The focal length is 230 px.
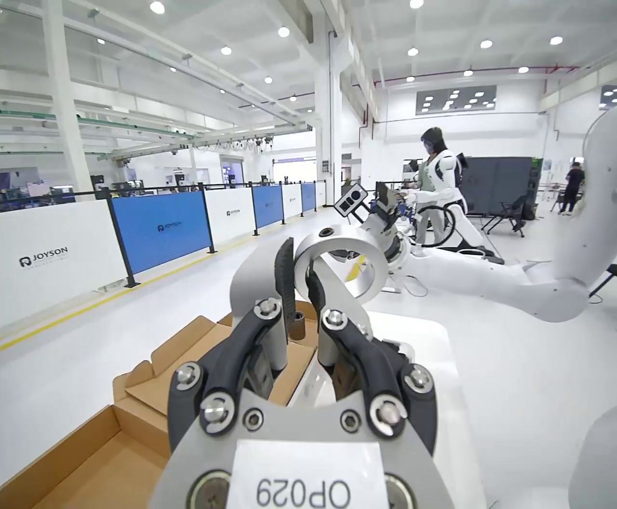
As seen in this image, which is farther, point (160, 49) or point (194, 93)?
point (194, 93)

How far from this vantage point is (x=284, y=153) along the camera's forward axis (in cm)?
700.6

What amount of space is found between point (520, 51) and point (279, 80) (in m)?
6.32

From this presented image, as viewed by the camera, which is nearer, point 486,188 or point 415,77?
point 486,188

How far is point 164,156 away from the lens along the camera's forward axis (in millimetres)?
5374

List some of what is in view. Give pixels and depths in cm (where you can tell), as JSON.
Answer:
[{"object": "small dark cylinder", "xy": [298, 329], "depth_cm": 68.0}, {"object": "silver metal ring", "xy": [337, 261]}]

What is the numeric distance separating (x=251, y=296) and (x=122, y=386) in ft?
1.77

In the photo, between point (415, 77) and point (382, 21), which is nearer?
point (382, 21)

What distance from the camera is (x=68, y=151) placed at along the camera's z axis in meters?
2.23

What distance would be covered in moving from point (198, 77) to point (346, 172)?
5.33 metres

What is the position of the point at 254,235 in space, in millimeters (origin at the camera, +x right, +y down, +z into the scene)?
(-950, -516, 4883)

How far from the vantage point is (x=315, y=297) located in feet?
0.38

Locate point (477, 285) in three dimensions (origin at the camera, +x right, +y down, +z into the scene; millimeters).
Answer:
(368, 51, 466)

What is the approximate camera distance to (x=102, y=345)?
1.72 meters

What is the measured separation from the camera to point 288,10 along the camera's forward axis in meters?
4.04

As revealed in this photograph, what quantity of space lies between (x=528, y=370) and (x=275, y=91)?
8.39 metres

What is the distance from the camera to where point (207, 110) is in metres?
6.10

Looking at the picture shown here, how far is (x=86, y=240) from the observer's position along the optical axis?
7.608 ft
